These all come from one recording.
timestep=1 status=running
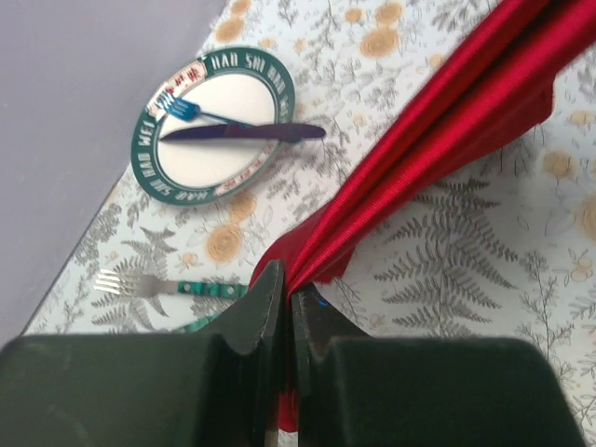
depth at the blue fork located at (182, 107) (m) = 0.43
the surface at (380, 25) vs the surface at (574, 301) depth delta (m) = 0.14
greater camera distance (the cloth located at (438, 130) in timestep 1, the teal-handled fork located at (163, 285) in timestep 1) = teal-handled fork
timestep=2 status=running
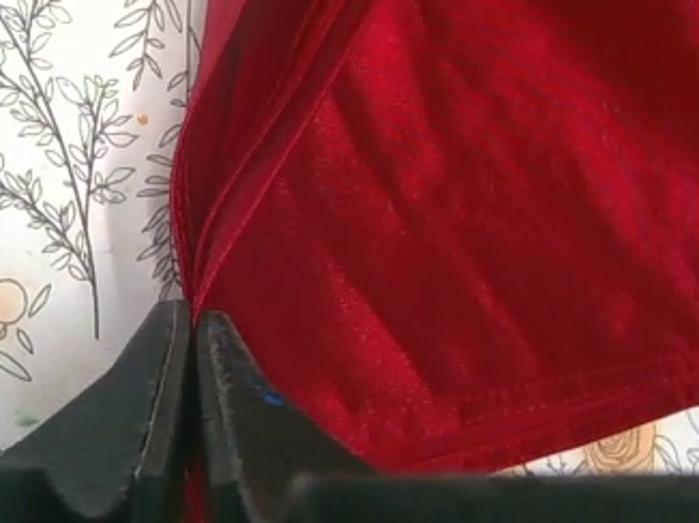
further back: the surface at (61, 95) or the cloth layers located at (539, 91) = cloth layers located at (539, 91)
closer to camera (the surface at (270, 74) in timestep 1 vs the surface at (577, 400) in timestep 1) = surface at (577, 400) in timestep 1
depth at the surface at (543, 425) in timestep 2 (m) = 0.22
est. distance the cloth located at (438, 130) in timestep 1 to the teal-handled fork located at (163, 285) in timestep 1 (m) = 0.32
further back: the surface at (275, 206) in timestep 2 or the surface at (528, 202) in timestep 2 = surface at (528, 202) in timestep 2
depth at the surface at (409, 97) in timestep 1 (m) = 0.35
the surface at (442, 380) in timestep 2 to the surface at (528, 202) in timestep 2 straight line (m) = 0.05
